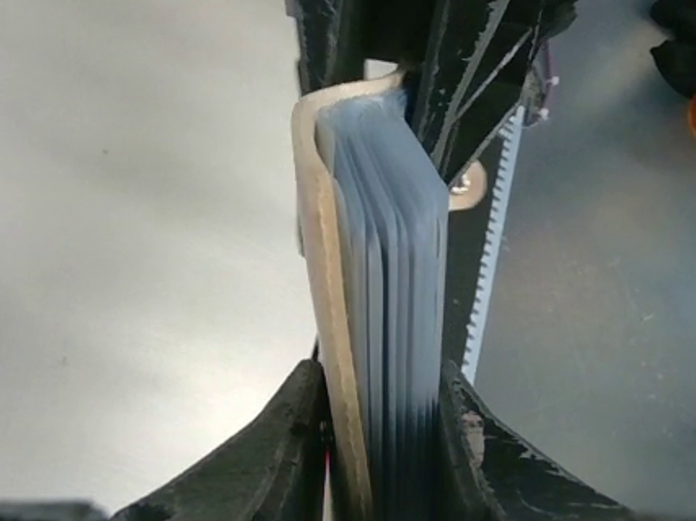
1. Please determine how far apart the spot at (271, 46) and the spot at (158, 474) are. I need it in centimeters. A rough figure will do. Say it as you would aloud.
thirty-two centimetres
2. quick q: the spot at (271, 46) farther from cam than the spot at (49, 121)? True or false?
true
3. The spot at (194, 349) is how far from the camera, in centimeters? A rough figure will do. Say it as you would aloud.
forty-four centimetres
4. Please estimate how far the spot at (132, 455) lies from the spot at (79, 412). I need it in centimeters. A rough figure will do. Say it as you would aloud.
four centimetres
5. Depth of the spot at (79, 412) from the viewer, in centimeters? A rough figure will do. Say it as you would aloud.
forty centimetres
